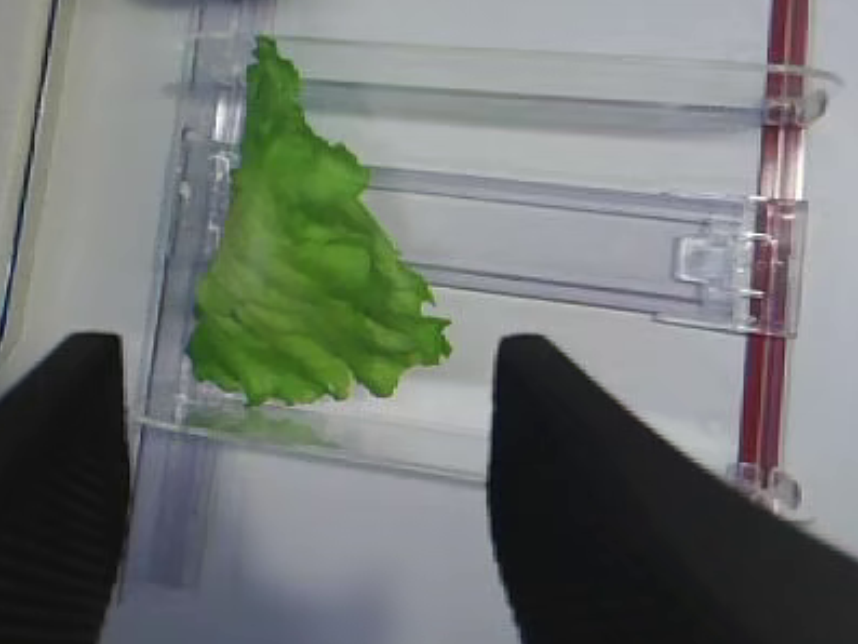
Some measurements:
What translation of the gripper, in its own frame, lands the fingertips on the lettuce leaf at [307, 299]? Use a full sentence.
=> The hand-frame displacement from the fingertips to the lettuce leaf at [307, 299] is 0.001 metres to the left, 0.064 metres down and 0.137 metres forward.
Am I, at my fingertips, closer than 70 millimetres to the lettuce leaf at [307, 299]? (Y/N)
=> N.
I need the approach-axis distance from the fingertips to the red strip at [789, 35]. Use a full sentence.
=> Along the gripper's pointing direction, the red strip at [789, 35] lies ahead of the fingertips by 0.197 metres.
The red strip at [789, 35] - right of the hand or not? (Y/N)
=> Y.
